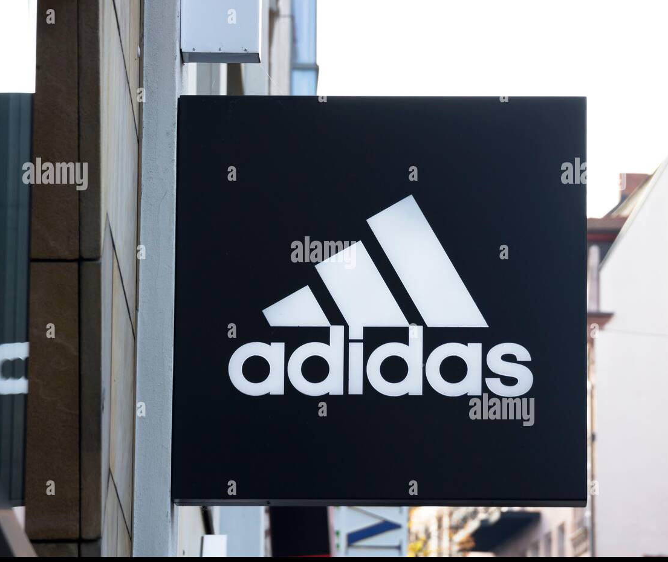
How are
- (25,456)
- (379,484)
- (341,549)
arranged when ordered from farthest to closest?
(341,549), (379,484), (25,456)

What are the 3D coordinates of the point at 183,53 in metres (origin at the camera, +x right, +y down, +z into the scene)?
(-0.73, -1.10, 11.39)

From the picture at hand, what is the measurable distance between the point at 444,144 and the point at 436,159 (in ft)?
0.25

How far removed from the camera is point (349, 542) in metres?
51.2

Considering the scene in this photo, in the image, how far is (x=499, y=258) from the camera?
9.81 m

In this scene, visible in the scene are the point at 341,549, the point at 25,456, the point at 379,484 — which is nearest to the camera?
the point at 25,456

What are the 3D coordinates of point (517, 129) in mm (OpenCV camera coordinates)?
(790, -653, 10090)

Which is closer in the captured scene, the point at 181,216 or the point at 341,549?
the point at 181,216

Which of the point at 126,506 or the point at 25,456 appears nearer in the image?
the point at 25,456

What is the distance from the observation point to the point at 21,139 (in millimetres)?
7312

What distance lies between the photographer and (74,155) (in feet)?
25.0

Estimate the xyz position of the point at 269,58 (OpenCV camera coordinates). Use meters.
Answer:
(-1.02, -3.54, 37.34)

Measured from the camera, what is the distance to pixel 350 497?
943cm

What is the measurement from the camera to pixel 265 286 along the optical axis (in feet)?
31.8

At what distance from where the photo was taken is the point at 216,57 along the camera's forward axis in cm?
1135

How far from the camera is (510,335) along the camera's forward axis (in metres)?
9.68

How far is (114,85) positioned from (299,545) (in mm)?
33414

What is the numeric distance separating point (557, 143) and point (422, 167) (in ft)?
1.97

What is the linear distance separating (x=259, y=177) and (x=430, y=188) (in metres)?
0.72

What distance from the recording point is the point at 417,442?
9.49m

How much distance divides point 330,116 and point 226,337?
110 cm

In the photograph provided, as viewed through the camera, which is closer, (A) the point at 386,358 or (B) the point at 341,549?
(A) the point at 386,358

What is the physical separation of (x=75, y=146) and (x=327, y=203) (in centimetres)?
234
